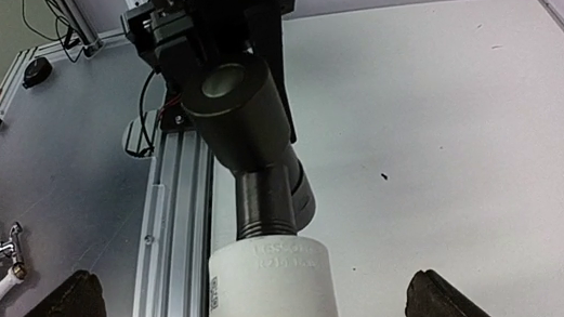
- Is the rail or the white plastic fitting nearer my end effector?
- the white plastic fitting
